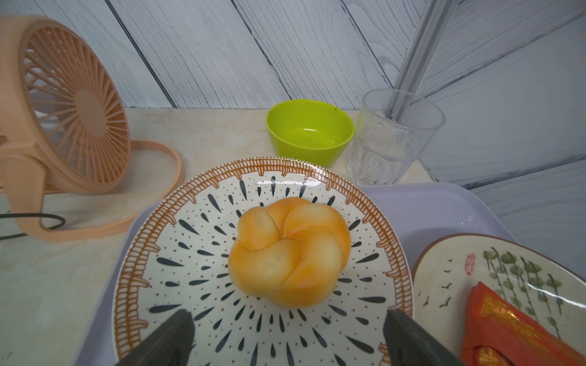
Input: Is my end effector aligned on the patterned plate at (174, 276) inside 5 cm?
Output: no
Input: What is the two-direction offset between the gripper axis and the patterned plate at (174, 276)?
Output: left by 8.9 cm, down by 3.3 cm
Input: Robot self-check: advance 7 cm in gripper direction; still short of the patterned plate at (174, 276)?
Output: no
